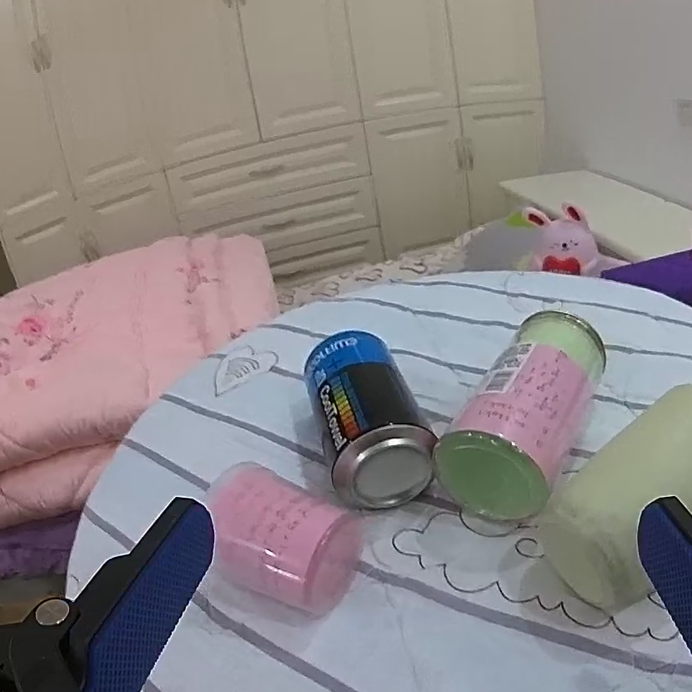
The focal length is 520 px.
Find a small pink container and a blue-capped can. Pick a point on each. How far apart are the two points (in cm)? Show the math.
Small pink container: pixel (288, 544), depth ≈ 22.1 cm
Blue-capped can: pixel (380, 443), depth ≈ 27.3 cm
Gap in the image plane ≈ 5.6 cm
Depth gap = 27.3 - 22.1 = 5.2 cm
Straight-line distance = sqrt(gap in the image plane^2 + depth gap^2) = sqrt(5.6^2 + 5.2^2) = 7.6 cm
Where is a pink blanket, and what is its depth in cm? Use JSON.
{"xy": [9, 431], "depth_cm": 65.8}
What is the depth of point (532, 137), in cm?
208.3
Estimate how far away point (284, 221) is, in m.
1.953
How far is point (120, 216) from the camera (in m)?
1.715
